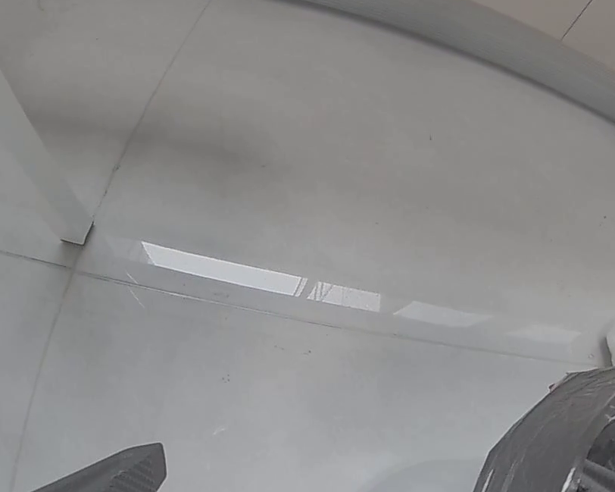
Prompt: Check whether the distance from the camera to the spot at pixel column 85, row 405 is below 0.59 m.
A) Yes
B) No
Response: A

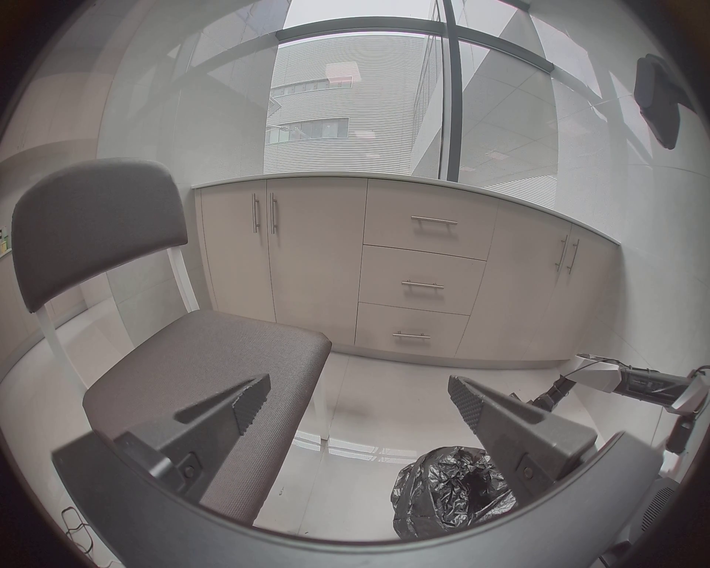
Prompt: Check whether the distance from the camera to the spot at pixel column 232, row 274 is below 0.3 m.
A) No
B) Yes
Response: A

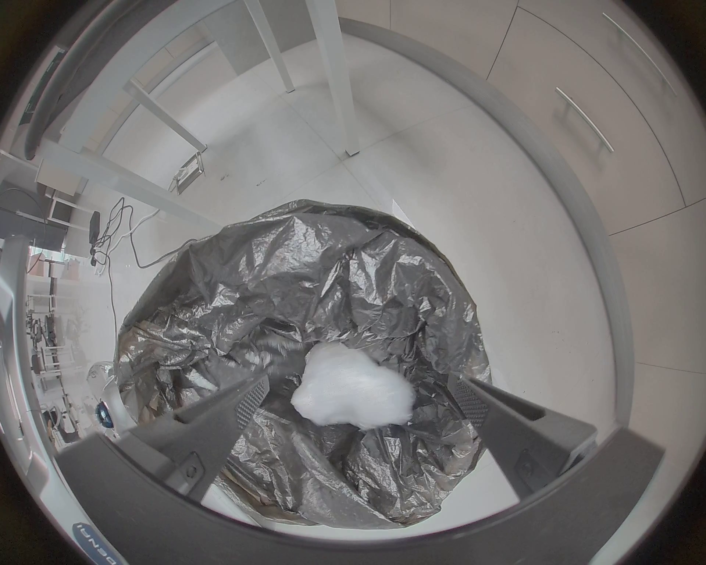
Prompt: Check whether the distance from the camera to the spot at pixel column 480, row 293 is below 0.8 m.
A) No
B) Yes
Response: B

